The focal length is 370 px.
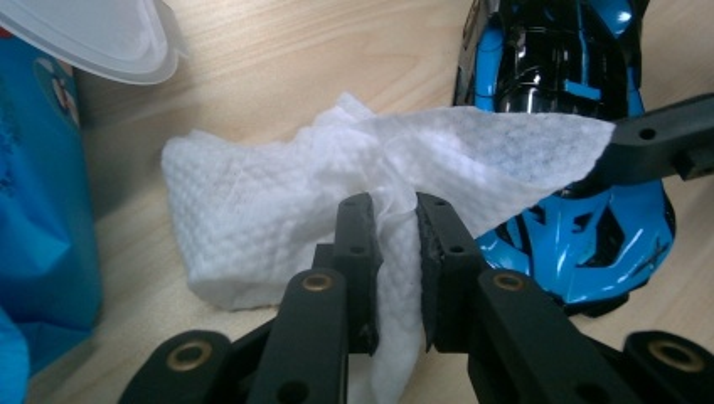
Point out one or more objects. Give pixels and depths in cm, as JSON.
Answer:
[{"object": "white wipe", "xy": [278, 202], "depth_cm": 8.6}]

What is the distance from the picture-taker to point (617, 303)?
10.7 cm

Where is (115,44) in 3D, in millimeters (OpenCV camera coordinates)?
(-65, -42, 97)

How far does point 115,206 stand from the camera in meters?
0.111

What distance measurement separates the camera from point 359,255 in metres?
0.069

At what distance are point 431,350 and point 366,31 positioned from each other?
0.433ft

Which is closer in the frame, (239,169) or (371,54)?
(239,169)

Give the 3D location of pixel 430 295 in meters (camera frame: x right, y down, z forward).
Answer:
(0.015, 0.019, 0.074)

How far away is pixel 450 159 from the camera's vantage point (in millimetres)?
85

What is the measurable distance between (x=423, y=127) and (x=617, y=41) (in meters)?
0.100

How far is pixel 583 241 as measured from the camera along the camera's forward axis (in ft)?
0.338

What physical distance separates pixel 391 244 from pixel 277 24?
11.8cm

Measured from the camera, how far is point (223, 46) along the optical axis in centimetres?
14.5

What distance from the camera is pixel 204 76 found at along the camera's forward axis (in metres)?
0.137

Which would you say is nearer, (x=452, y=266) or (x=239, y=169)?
(x=452, y=266)

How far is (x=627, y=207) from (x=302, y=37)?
0.133m

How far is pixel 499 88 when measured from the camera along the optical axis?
12.2 centimetres

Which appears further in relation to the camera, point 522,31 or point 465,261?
point 522,31
